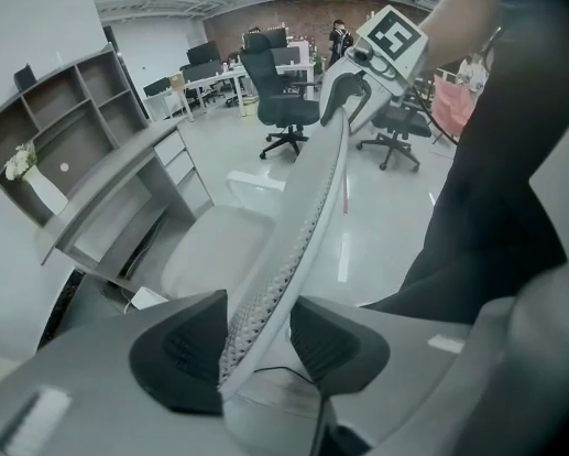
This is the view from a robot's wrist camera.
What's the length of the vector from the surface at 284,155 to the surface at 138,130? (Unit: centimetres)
137.8 centimetres
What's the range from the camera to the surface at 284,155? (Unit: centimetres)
169.3 centimetres
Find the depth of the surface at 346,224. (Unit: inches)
46.4 inches
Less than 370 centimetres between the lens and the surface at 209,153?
yes
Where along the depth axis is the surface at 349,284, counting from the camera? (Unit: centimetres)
94.1 centimetres
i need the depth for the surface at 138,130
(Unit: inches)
30.4 inches
